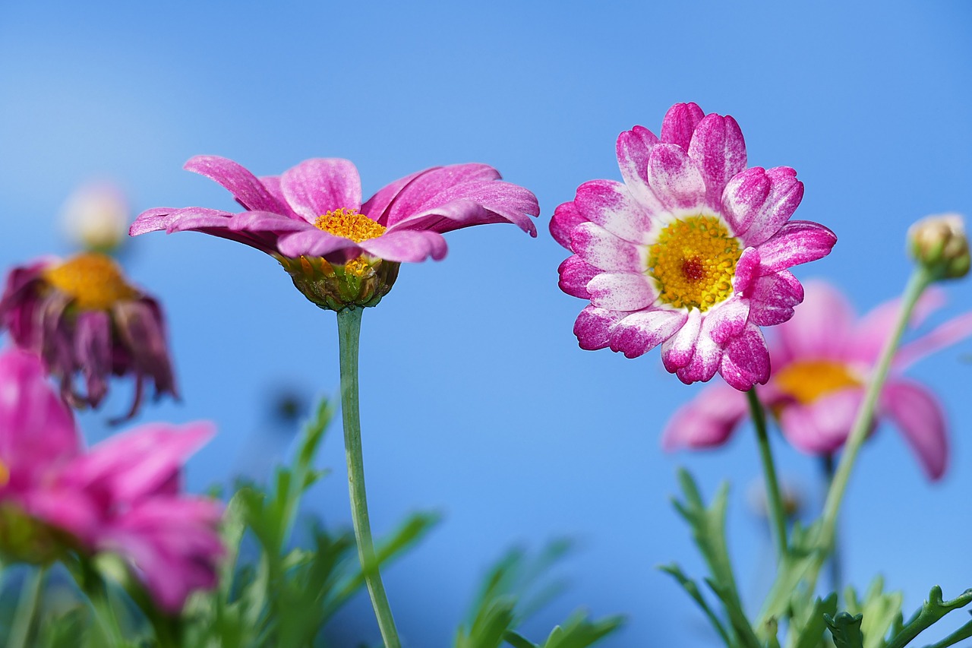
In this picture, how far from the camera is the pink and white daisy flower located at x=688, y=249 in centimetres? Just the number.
20.7
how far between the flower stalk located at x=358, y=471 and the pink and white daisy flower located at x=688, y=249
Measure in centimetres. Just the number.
5.8
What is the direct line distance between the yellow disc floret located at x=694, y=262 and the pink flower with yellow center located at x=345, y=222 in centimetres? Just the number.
5.1
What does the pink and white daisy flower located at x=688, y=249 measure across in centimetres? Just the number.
3.8
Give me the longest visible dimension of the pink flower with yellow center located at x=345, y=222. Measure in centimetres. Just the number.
5.5
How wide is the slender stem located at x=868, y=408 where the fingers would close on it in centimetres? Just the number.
0.2
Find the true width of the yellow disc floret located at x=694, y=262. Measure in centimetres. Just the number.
1.2
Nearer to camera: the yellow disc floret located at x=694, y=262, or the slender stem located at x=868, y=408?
yellow disc floret
